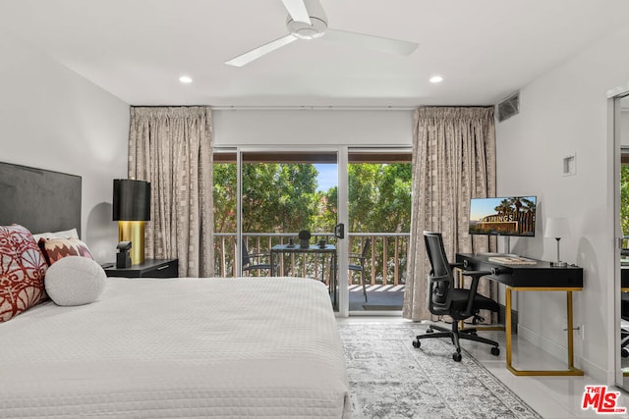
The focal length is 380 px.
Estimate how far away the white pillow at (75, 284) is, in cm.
209.4
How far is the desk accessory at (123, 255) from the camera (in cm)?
358.4
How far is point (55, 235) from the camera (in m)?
2.918
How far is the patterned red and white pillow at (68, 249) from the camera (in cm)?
242.2
